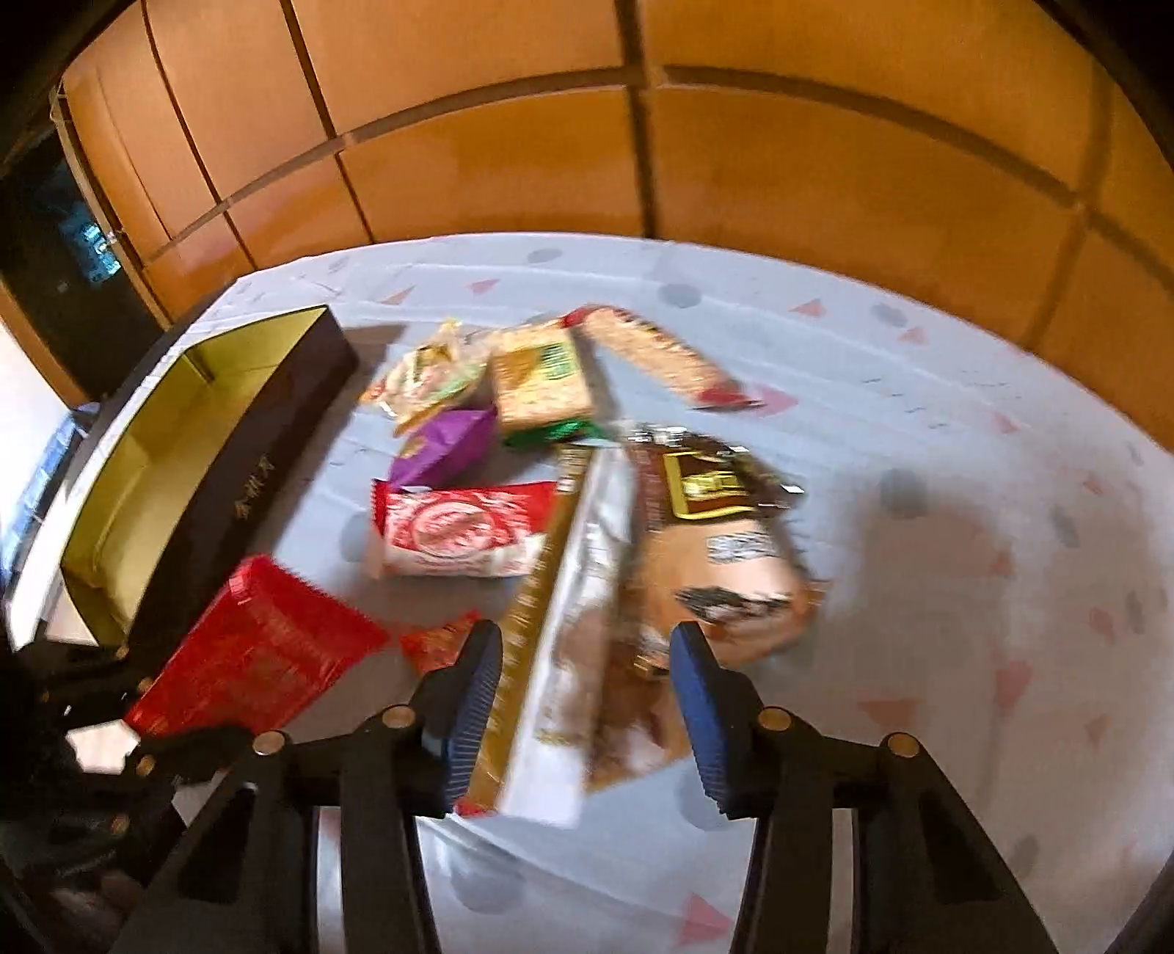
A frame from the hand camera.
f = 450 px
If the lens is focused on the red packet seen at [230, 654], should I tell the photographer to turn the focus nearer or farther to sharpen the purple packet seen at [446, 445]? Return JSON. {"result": "farther"}
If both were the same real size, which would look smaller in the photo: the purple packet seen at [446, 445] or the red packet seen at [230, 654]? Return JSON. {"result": "the purple packet"}
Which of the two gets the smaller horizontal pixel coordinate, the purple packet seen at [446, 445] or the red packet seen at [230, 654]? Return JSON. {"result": "the red packet"}
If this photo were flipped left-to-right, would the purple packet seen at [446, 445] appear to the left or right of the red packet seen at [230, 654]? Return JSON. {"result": "left"}
